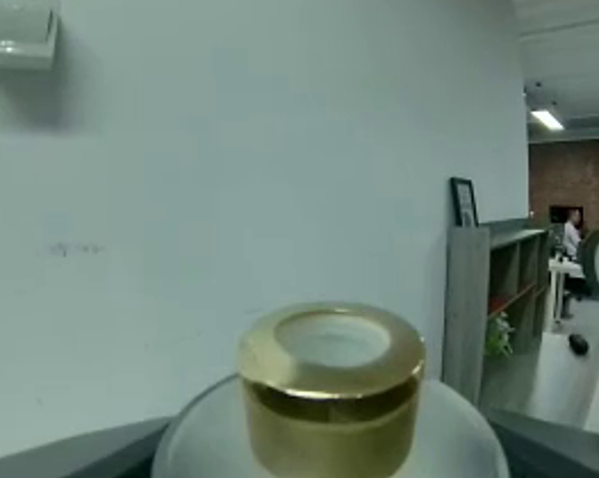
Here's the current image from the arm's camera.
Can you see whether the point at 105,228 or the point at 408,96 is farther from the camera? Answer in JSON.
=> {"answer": "point at 408,96"}
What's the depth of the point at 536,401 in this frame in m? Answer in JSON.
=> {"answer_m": 0.899}
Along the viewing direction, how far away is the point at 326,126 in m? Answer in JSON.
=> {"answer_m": 0.648}
